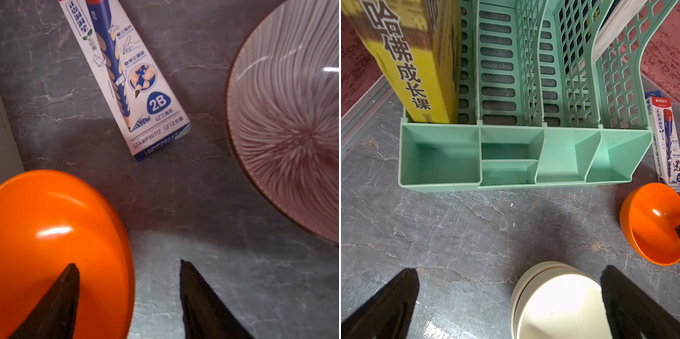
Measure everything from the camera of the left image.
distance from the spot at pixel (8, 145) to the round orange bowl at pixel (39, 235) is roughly 9.3 centimeters
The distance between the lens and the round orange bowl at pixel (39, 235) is 12.3 centimeters.
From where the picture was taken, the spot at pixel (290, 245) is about 15.0 centimeters away.
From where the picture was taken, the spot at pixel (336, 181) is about 13.3 centimeters away.
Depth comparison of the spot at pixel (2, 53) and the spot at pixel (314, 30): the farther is the spot at pixel (2, 53).
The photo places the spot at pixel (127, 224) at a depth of 15.2 centimeters.
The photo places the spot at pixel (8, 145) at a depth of 15.2 centimeters.
